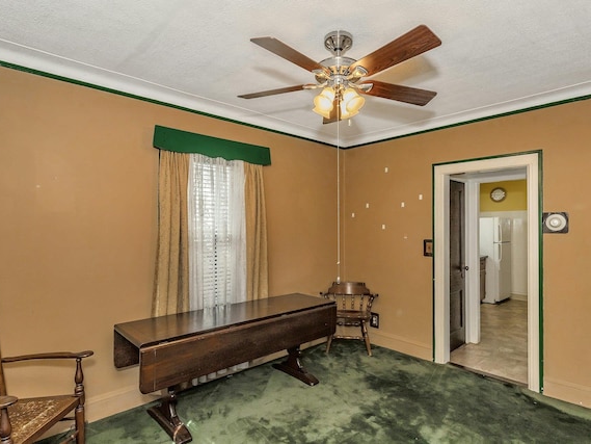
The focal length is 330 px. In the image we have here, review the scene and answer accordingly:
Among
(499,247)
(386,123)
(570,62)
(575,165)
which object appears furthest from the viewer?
(499,247)

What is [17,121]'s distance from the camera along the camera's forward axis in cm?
218

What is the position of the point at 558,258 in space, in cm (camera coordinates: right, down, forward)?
(214, 30, 262)

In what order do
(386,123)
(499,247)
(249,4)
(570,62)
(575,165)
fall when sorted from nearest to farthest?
(249,4)
(570,62)
(575,165)
(386,123)
(499,247)

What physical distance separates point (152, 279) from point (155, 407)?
0.94 m

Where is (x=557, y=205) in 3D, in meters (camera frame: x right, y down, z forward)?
(2.14, -0.14, 2.62)

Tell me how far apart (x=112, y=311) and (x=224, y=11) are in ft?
7.03

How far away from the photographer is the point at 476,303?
13.0ft

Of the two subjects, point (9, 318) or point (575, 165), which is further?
point (575, 165)

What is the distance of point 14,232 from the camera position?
2155mm

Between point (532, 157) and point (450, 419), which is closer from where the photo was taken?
point (450, 419)

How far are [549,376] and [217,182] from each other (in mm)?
3250

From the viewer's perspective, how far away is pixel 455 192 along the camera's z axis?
370 cm

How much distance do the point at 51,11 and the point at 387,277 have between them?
3.53 m

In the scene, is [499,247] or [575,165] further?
[499,247]

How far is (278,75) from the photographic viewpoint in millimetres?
2345

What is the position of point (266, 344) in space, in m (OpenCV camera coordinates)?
(-0.22, 0.96, 2.61)

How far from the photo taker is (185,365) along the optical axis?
218 cm

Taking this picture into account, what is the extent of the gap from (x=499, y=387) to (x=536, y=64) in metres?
2.56

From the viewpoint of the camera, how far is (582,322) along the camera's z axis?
251 cm

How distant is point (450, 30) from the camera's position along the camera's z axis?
178 cm

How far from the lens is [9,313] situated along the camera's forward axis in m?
2.14

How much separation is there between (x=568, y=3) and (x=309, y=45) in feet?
4.26
